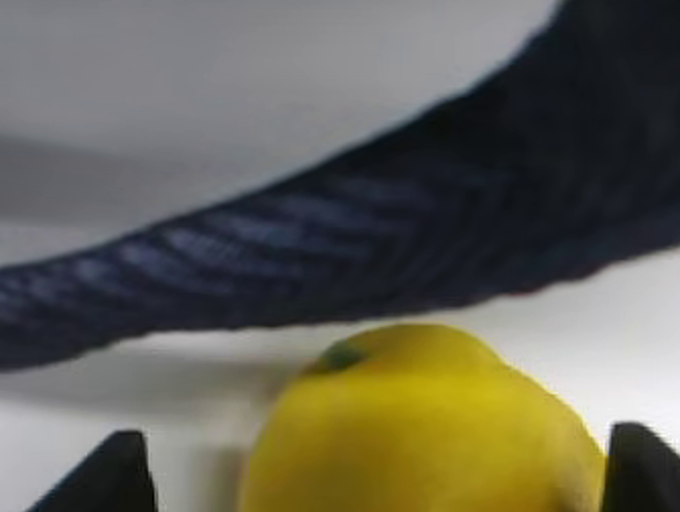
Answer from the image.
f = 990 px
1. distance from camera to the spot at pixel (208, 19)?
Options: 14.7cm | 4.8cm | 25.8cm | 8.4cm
14.7cm
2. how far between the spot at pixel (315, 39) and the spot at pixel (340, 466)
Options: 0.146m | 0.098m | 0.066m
0.066m
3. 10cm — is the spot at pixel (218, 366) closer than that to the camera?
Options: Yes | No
No
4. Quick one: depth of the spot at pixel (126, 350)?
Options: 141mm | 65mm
141mm
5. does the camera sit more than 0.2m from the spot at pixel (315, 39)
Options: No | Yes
No
